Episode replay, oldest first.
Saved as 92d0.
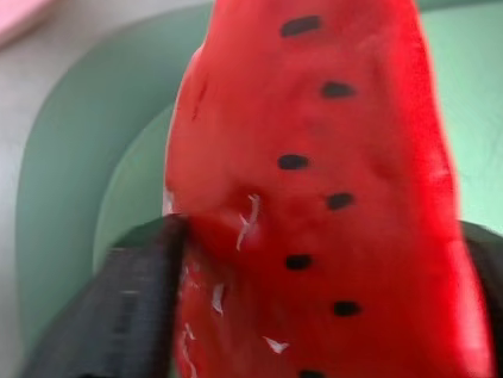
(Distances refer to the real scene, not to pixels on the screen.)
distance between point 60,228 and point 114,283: 2.0 in
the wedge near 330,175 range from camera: 2.7 in
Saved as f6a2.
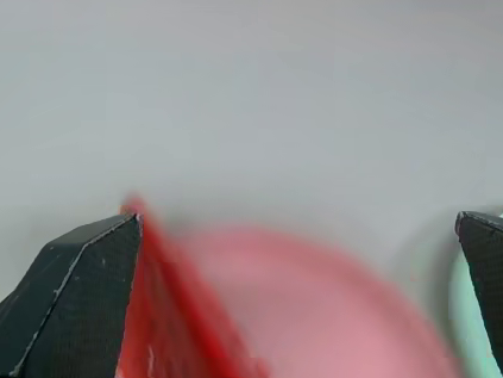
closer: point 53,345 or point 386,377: point 53,345
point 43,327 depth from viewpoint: 2.4 in
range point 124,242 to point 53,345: 1.3 in
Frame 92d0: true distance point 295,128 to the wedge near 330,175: 0.4 in
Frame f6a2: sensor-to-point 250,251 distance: 9.9 in
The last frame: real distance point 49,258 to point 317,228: 8.5 in
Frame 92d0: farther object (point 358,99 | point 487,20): point 487,20
